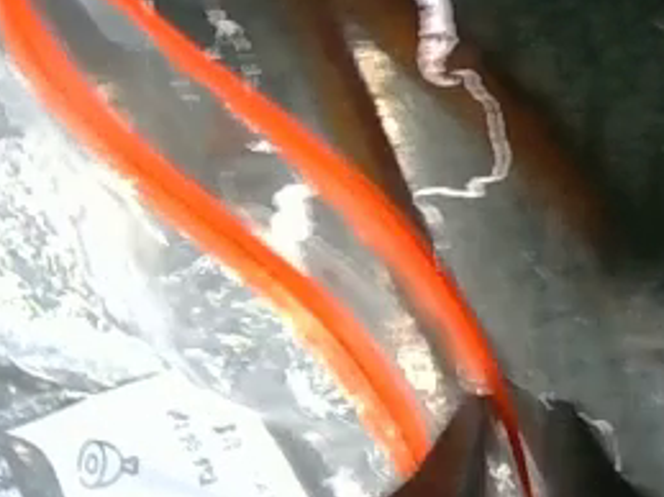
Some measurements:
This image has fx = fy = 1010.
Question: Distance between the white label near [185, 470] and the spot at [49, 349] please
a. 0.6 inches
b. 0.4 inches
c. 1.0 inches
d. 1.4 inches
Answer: d. 1.4 inches

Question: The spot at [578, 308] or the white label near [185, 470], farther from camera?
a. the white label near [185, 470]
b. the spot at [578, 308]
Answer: a. the white label near [185, 470]

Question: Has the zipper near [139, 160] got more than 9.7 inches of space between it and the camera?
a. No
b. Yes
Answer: a. No

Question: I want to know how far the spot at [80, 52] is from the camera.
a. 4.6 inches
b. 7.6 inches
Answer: b. 7.6 inches

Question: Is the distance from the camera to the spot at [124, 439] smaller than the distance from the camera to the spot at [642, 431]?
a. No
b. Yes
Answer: a. No

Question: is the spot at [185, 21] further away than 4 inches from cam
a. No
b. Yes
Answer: b. Yes

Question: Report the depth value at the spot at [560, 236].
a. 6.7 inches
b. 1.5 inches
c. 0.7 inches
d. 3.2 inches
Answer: a. 6.7 inches

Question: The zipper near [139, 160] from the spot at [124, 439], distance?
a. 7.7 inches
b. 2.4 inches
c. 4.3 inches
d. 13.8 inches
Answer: b. 2.4 inches

